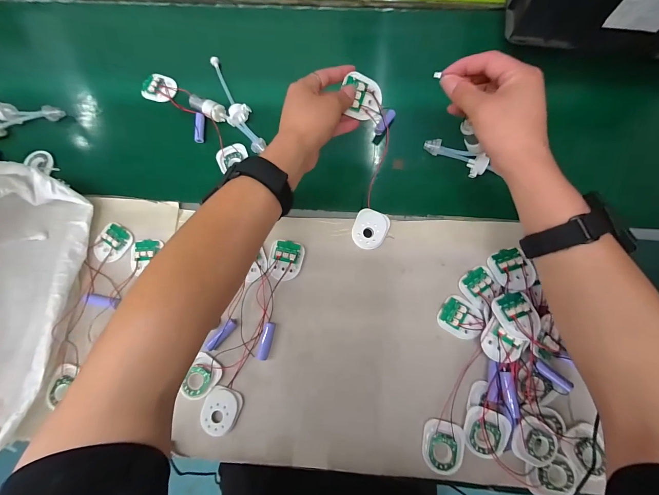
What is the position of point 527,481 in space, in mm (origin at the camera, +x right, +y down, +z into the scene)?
(239, 282, 348)

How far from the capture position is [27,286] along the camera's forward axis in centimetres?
44.5

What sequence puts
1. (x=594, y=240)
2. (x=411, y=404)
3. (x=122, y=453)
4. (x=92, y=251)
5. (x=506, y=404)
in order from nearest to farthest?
(x=122, y=453)
(x=594, y=240)
(x=506, y=404)
(x=411, y=404)
(x=92, y=251)

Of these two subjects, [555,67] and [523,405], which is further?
[555,67]

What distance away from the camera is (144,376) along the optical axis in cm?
17.7

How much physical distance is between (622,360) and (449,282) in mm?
187

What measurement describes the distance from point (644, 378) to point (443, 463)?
0.233 m

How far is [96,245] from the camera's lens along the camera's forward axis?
0.437 metres

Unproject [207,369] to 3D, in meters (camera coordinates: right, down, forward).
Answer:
(-0.168, 0.167, 0.396)

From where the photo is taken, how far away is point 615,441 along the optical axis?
0.241m

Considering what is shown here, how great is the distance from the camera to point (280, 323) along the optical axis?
16.09 inches

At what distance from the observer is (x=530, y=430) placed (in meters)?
0.344

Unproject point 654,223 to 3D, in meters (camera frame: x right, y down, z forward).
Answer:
(1.068, -0.080, 0.949)

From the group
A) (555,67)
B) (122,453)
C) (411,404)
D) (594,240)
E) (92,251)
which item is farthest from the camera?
(555,67)

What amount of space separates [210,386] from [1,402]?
1.021 ft

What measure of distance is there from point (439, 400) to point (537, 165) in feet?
0.997

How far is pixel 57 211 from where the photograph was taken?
1.506 feet

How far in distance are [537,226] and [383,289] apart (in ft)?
0.662

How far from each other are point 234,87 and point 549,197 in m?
0.539

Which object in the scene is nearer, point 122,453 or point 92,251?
point 122,453

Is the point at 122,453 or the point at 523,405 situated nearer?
the point at 122,453

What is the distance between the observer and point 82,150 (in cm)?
53.1

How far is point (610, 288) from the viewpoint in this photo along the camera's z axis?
249mm
